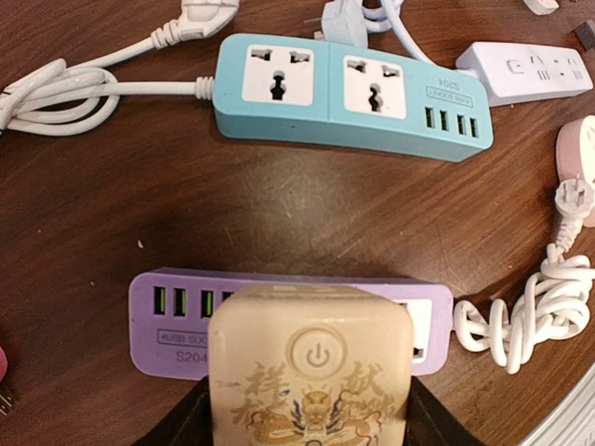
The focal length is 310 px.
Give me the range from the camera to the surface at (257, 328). Relative to the camera, the surface at (257, 328) sits at a depth of 2.9 inches.
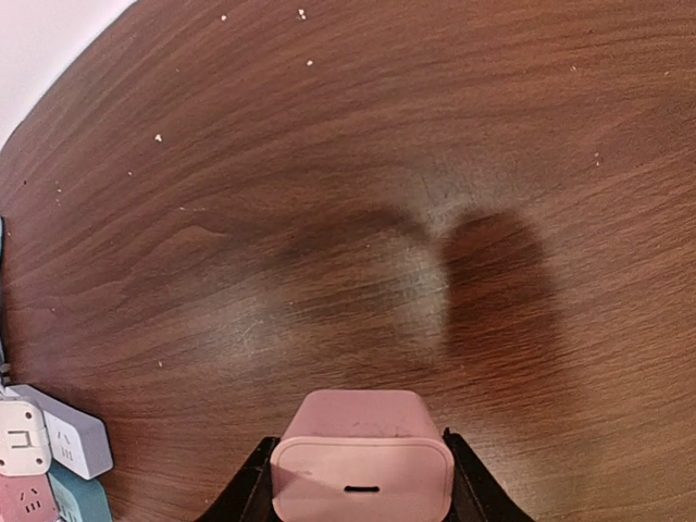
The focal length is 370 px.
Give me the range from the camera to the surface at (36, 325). Relative to the camera, the surface at (36, 325) sits at a depth of 10.0 inches.
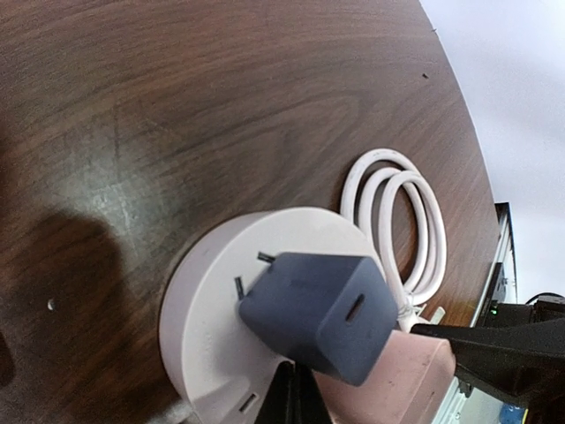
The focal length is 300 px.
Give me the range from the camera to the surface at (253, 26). Relative to the camera, the surface at (253, 26) sits at a depth of 5.2 inches.
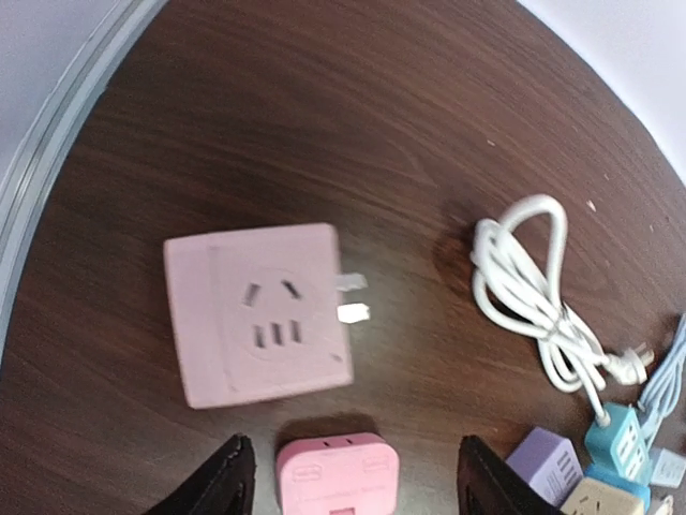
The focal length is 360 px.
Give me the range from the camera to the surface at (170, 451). Relative to the camera, the surface at (170, 451) sits at a depth of 6.1 inches.
